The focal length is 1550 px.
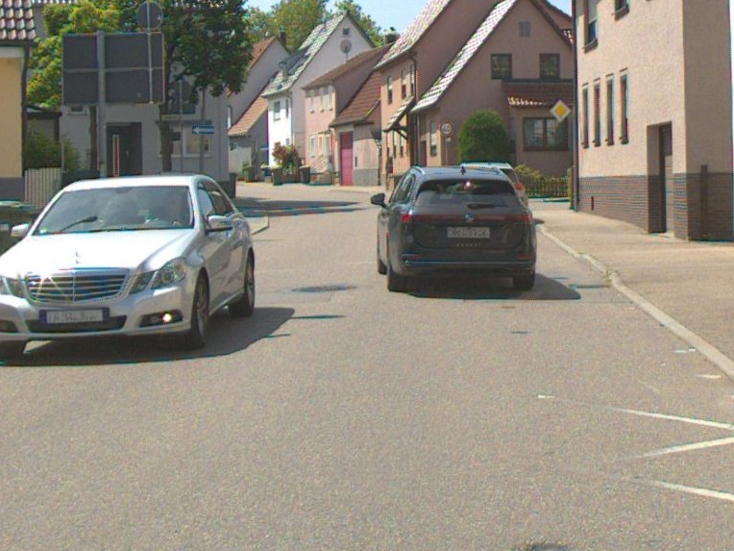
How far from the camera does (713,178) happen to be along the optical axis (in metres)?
28.7

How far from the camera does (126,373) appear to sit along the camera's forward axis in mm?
12330

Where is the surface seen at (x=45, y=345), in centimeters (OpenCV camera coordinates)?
(-287, 59, 1419)

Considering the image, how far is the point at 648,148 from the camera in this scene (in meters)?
32.6

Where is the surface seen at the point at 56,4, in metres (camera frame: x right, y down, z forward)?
(-10.59, -8.82, 53.19)

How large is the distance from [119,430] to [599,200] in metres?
29.8

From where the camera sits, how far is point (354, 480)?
7.61 meters

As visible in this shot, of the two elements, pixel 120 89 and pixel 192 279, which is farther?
pixel 120 89

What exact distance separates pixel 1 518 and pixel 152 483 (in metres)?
0.83

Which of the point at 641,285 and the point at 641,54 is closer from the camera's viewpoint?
the point at 641,285

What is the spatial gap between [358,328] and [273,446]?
20.4ft

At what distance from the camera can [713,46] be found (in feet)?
93.7

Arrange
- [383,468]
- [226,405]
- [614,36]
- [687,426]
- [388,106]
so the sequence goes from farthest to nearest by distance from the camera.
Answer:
1. [388,106]
2. [614,36]
3. [226,405]
4. [687,426]
5. [383,468]

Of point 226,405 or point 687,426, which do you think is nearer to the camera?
point 687,426

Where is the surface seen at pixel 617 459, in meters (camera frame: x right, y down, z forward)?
(1.30, 0.91, 8.08)

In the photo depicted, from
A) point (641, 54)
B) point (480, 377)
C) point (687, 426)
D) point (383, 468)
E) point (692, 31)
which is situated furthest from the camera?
point (641, 54)

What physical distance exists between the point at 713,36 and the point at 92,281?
59.4 feet

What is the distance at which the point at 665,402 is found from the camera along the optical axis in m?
10.0

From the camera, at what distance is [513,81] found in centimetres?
6524

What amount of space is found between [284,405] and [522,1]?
56.8 meters

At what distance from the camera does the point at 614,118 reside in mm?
36717

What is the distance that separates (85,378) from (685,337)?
17.2 feet

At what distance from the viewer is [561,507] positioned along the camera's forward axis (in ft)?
23.2
